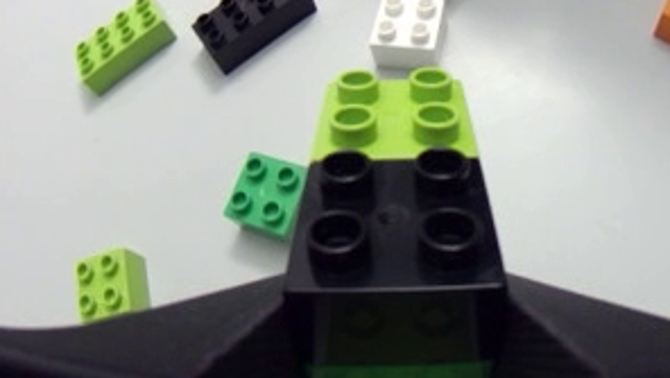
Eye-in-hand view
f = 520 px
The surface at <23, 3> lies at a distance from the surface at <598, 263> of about 465mm.
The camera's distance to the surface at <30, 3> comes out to 368mm.
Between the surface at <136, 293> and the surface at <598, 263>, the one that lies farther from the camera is the surface at <136, 293>.
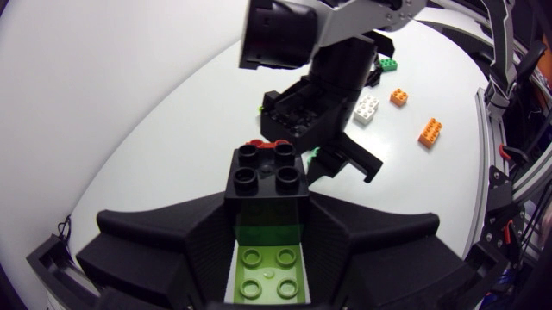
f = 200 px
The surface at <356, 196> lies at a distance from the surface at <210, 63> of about 638mm.
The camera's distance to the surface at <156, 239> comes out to 35mm.
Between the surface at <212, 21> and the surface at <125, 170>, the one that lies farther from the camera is the surface at <212, 21>.
